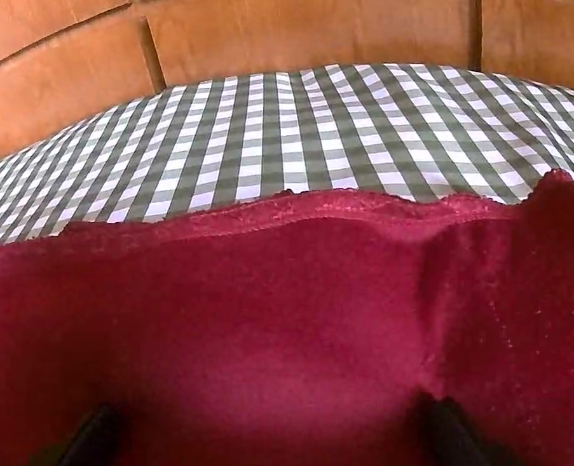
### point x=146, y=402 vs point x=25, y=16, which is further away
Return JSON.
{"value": "point x=25, y=16"}

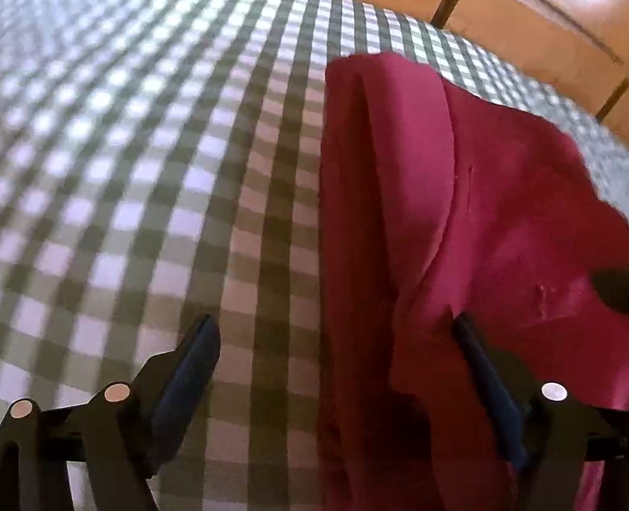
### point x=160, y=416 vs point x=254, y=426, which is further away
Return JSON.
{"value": "point x=254, y=426"}

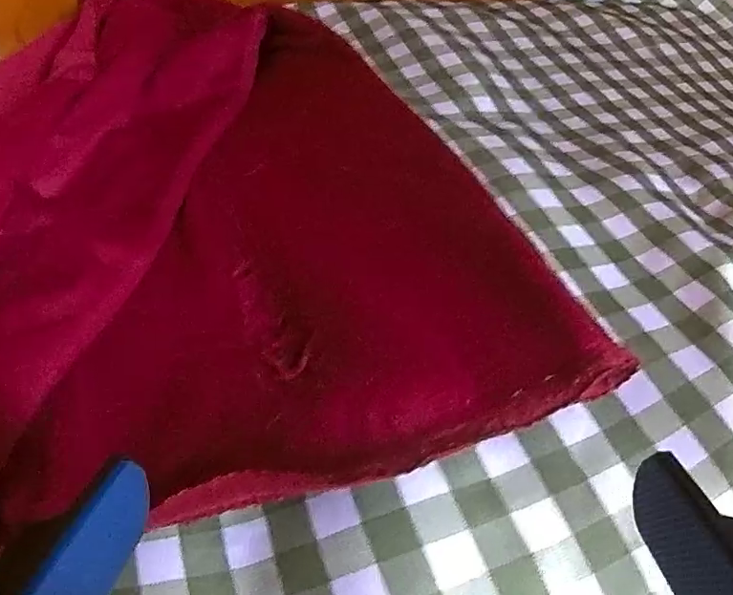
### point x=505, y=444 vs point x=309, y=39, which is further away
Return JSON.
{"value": "point x=309, y=39"}

